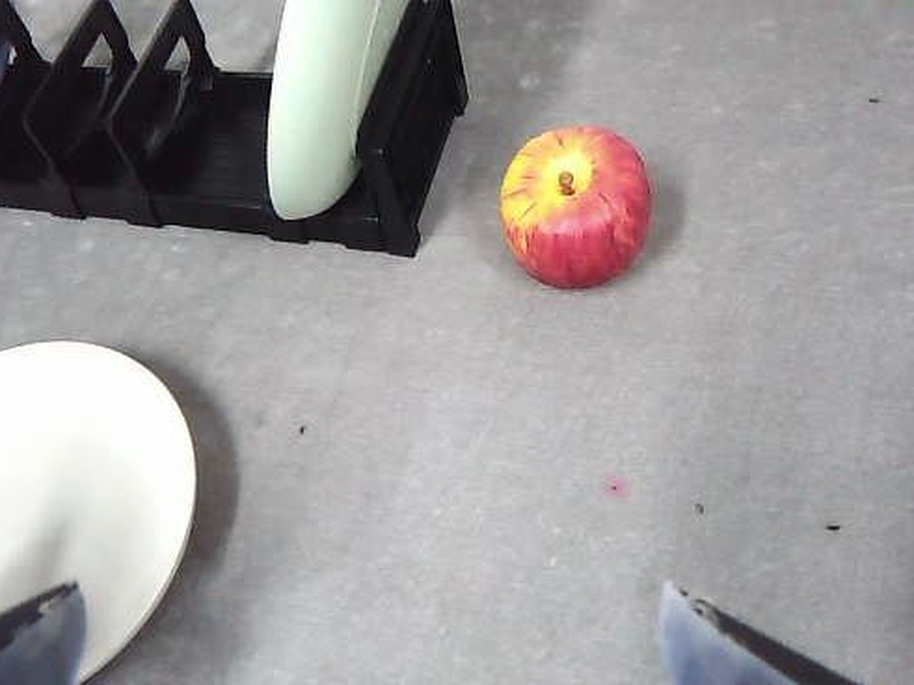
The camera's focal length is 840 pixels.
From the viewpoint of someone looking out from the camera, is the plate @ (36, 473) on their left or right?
left
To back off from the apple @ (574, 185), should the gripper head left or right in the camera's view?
left
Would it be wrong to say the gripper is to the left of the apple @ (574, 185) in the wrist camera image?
no
